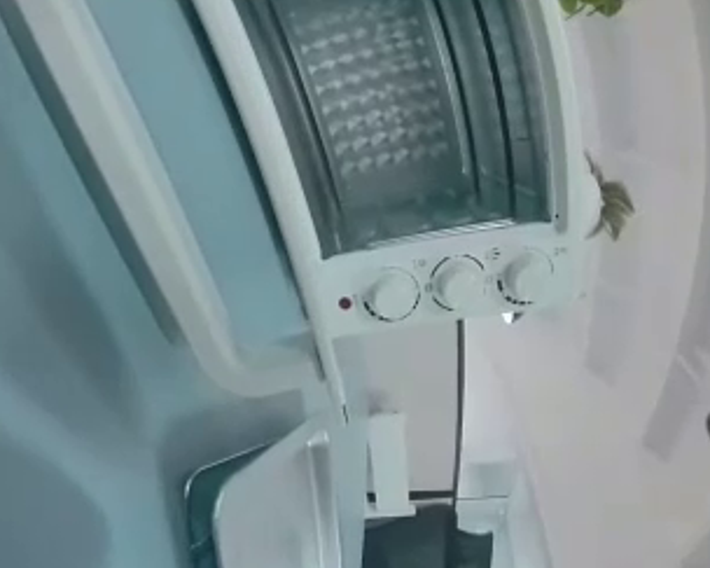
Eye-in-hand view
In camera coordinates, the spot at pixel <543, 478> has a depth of 3.351 m.
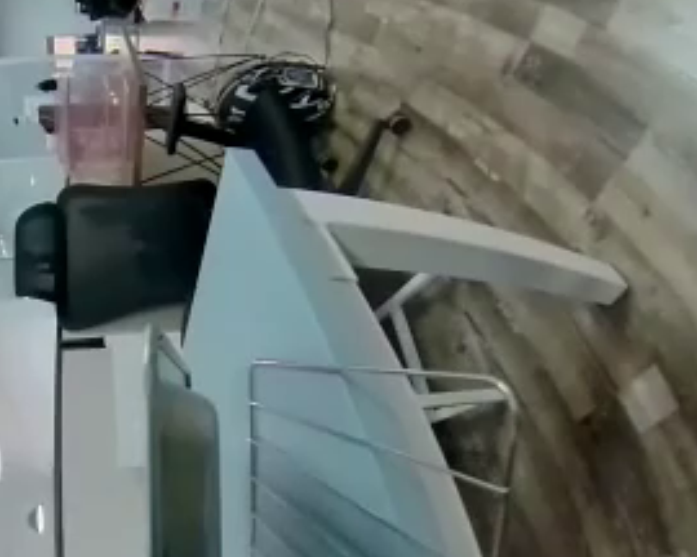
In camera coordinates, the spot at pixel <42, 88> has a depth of 3.240 m.
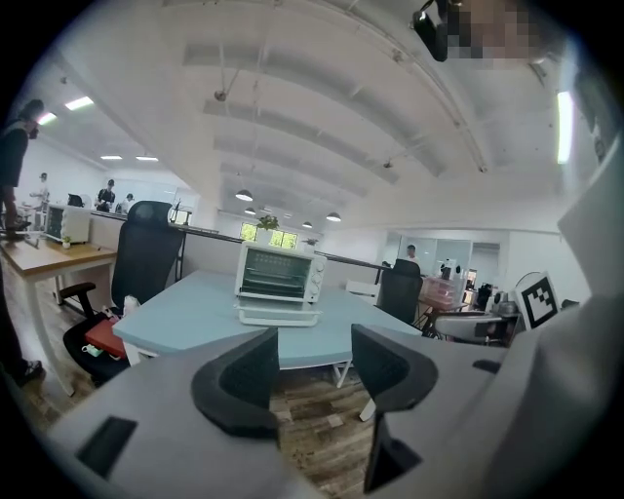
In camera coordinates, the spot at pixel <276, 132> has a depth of 2.842 m.
